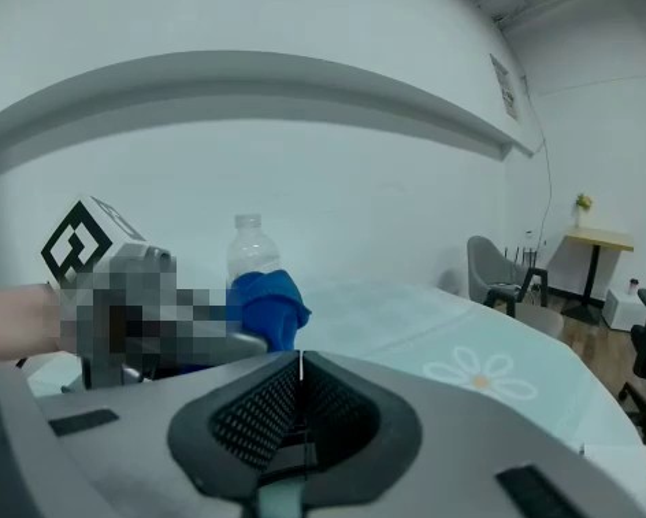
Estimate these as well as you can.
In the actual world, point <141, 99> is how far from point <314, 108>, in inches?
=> 24.2 in
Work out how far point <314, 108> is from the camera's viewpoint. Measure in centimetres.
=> 67.5 cm
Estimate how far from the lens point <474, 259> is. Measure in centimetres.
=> 90.8 cm
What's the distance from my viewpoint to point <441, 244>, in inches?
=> 44.3 in
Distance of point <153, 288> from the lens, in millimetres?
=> 136 mm
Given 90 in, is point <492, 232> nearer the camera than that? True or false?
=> True
